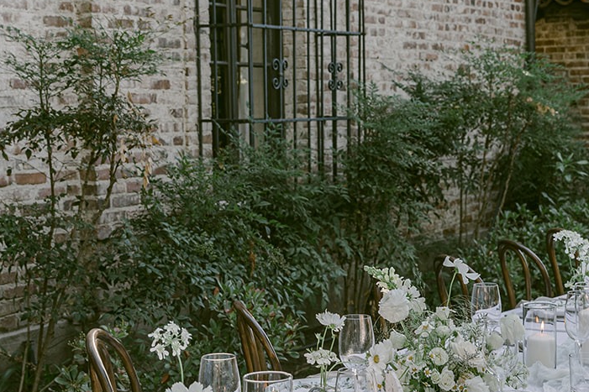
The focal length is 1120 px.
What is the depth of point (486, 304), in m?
3.148
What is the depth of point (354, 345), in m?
2.693
